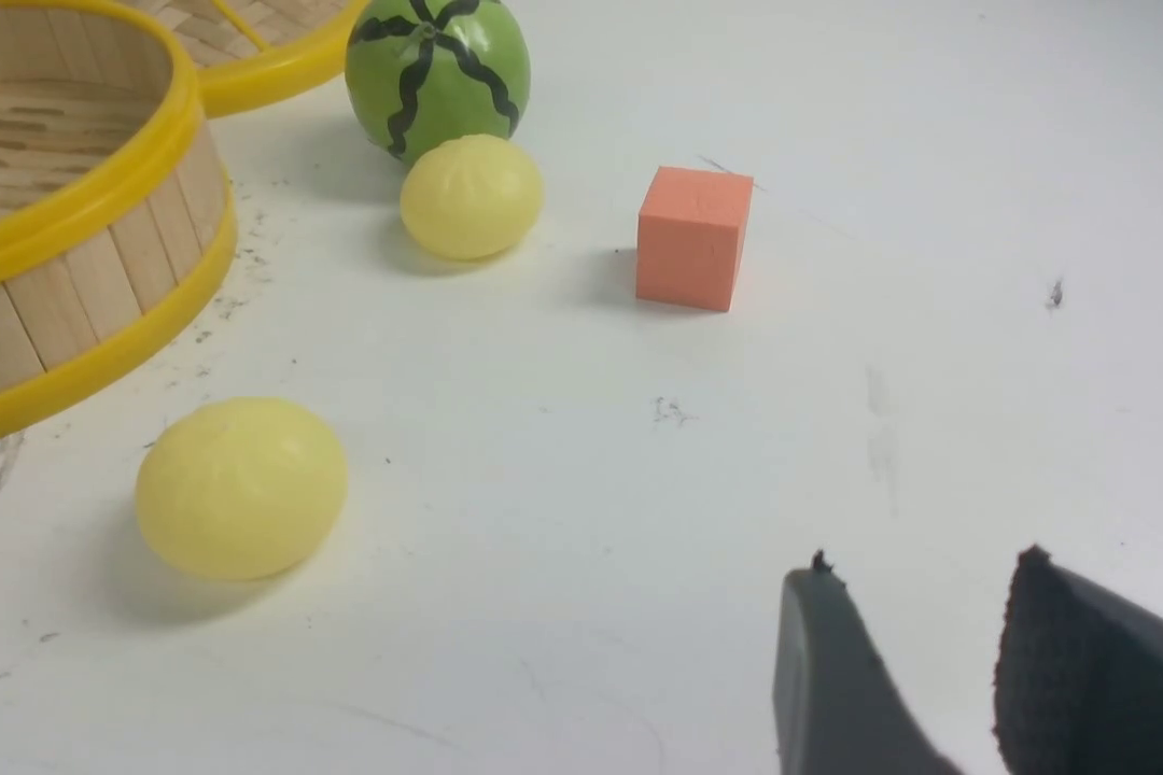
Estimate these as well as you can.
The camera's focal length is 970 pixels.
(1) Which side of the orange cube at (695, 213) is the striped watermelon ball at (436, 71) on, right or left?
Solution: left
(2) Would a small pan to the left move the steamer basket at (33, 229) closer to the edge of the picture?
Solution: no
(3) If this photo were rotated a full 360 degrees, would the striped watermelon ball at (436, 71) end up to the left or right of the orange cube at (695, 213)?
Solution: left
